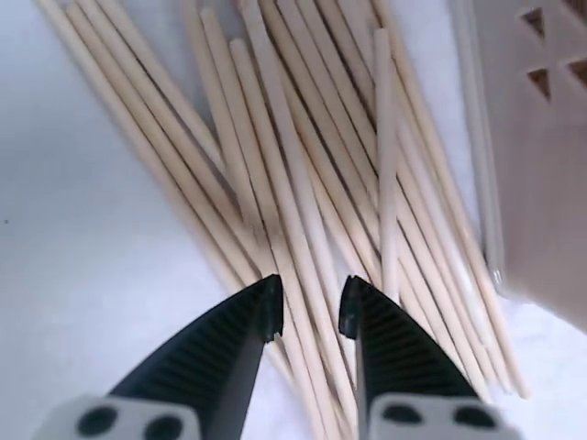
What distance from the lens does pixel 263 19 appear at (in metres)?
0.135

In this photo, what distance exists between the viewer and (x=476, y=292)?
0.160 metres

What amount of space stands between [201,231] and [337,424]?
0.094 metres

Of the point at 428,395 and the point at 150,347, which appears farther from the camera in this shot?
the point at 150,347

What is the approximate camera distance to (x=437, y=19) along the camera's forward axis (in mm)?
143

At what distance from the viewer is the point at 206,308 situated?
15.1 cm

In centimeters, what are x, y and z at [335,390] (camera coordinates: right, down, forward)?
(1.3, 6.7, 16.3)

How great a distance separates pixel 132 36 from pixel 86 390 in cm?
12.3

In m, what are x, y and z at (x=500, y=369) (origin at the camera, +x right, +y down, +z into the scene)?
(0.080, 0.061, 0.168)

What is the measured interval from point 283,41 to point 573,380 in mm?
183

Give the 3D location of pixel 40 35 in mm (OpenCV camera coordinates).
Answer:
(-81, -57, 127)

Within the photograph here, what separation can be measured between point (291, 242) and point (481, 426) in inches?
3.51

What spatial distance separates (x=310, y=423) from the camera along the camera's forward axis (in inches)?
6.40

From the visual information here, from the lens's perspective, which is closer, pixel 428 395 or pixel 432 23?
pixel 428 395

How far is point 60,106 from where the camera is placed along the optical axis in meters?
0.132

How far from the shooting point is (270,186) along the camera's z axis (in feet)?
0.472

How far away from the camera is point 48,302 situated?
14.3 centimetres

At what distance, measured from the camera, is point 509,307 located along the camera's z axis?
0.168m

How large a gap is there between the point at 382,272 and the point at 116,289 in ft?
0.311

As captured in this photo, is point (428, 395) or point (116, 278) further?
point (116, 278)

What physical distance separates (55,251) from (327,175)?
96 mm
